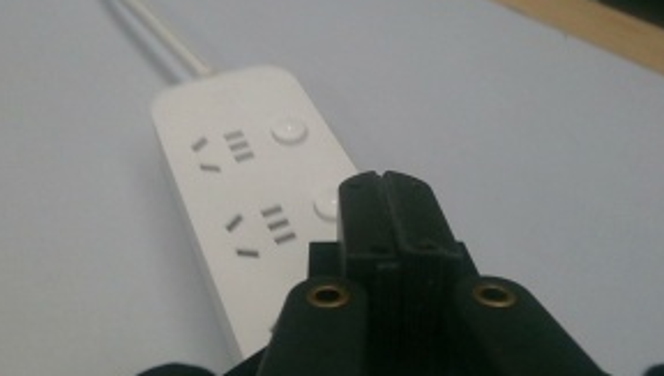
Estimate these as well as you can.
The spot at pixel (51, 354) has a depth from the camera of 175 mm.
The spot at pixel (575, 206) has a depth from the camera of 239 mm.
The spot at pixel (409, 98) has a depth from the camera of 278 mm.
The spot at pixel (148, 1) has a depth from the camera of 311 mm.
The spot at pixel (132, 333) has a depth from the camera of 182 mm.
